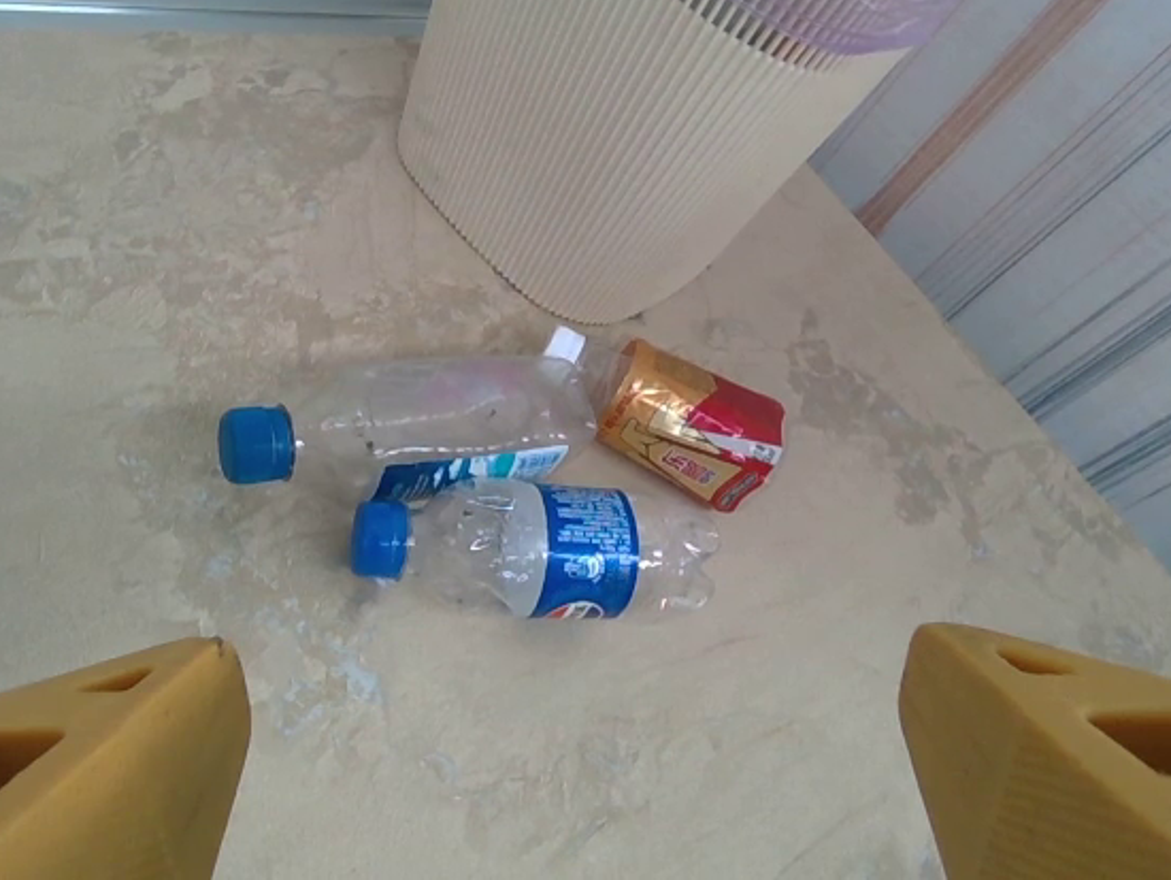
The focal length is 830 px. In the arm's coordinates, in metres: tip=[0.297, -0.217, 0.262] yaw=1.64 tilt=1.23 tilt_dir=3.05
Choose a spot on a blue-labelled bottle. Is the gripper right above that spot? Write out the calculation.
Blue-labelled bottle: at (548, 550)
Going straight down, the gripper lands: below the picture
Offset right in the picture ≈ 0.078 m
Offset up in the picture ≈ 0.131 m
Picture right, in the arm's axes = (cos(yaw), sin(yaw)) = (cos(1.64), sin(1.64)) = (-0.069, 0.998)
Picture up, in the arm's axes = (-sin(yaw), cos(yaw)) = (-0.998, -0.069)
Move = offset right × picture right + offset up × picture up = 0.078 × (-0.069, 0.998) + 0.131 × (-0.998, -0.069) = (-0.136, 0.069) m
Goal = tip + move = (0.297, -0.217) + (-0.136, 0.069) = (0.161, -0.148) m
Length of the move = √((-0.136)² + 0.069²) = 0.153 m
Lined up (within 0.02 m)? 0.153 ≥ 0.02, so no
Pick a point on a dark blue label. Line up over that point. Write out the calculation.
Dark blue label: at (590, 523)
Going straight down, the gripper lands: below the picture
Offset right in the picture ≈ 0.095 m
Offset up in the picture ≈ 0.146 m
Picture right, in the arm's axes = (cos(yaw), sin(yaw)) = (cos(1.64), sin(1.64)) = (-0.069, 0.998)
Picture up, in the arm's axes = (-sin(yaw), cos(yaw)) = (-0.998, -0.069)
Move = offset right × picture right + offset up × picture up = 0.095 × (-0.069, 0.998) + 0.146 × (-0.998, -0.069) = (-0.152, 0.085) m
Goal = tip + move = (0.297, -0.217) + (-0.152, 0.085) = (0.145, -0.132) m
Length of the move = √((-0.152)² + 0.085²) = 0.174 m
Lined up before moving (within 0.02 m)? 0.174 ≥ 0.02, so no
